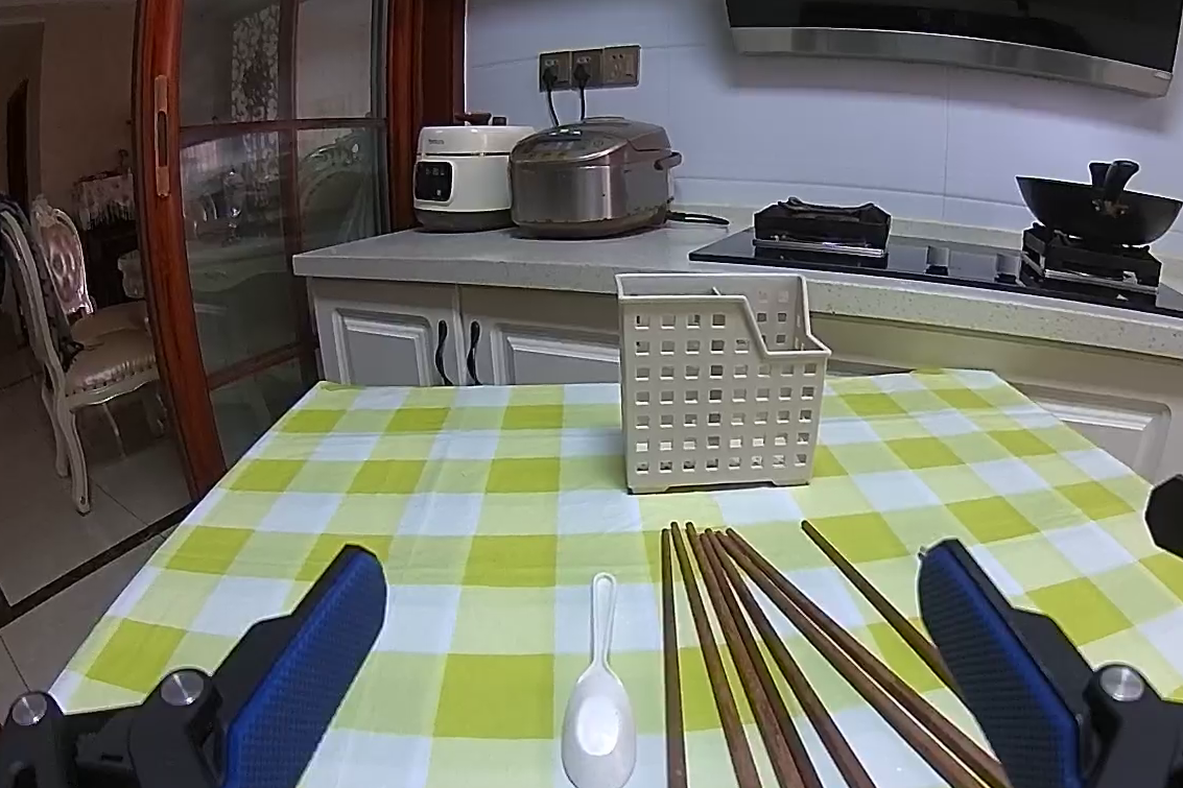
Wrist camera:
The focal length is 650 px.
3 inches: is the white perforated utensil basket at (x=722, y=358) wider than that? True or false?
True

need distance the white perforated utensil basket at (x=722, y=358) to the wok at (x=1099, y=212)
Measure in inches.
It comes to 28.5 inches.

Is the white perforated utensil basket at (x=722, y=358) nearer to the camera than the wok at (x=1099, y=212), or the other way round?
That would be the white perforated utensil basket.

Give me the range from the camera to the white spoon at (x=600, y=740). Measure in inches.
About 9.4 inches from the camera.

